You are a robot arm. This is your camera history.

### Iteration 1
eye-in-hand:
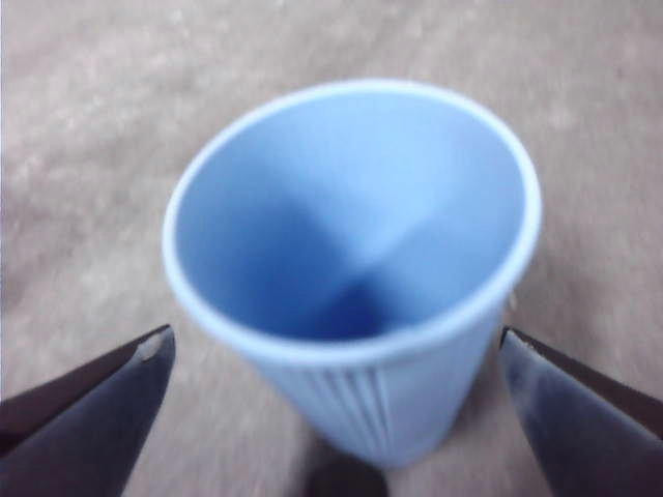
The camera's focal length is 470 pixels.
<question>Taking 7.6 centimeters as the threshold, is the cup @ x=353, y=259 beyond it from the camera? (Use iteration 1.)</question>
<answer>Yes.</answer>

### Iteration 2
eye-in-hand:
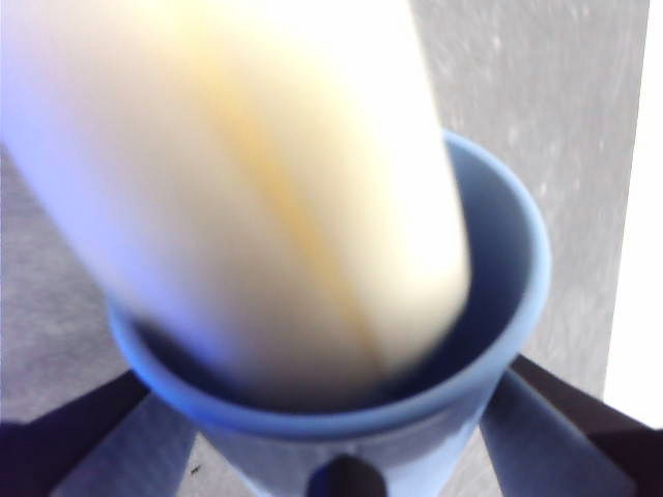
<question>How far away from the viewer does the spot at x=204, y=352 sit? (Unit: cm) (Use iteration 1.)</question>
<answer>20.6</answer>
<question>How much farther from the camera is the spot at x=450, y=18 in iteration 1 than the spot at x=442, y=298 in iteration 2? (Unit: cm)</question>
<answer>25.1</answer>

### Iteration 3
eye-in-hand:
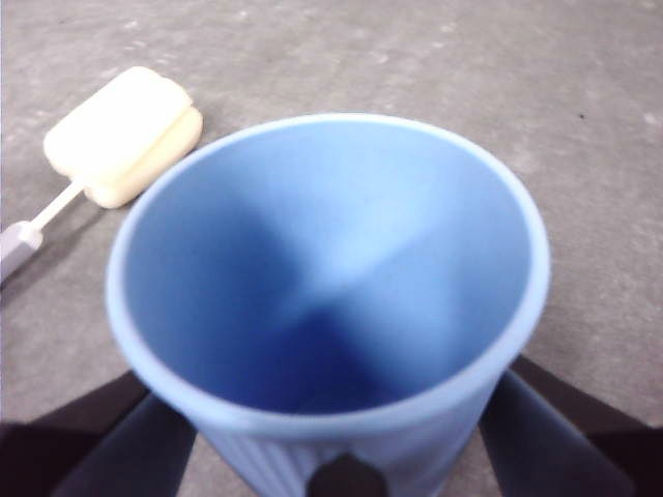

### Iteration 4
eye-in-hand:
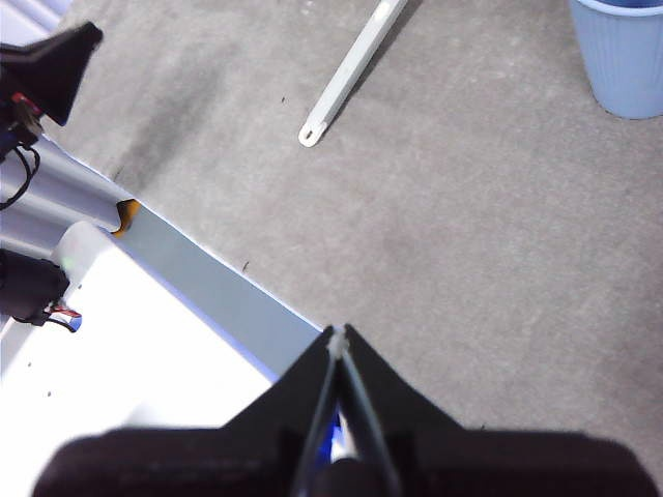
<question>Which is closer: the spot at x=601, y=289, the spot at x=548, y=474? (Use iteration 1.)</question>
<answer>spot at x=548, y=474</answer>
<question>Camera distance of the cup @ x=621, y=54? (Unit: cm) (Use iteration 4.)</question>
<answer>24.0</answer>
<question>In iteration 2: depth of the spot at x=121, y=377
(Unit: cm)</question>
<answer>8.8</answer>
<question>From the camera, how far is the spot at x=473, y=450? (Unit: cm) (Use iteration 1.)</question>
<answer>16.3</answer>
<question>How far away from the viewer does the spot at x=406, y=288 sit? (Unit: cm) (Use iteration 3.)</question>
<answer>12.8</answer>
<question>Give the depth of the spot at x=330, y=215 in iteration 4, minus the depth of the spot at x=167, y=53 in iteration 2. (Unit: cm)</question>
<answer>28.0</answer>
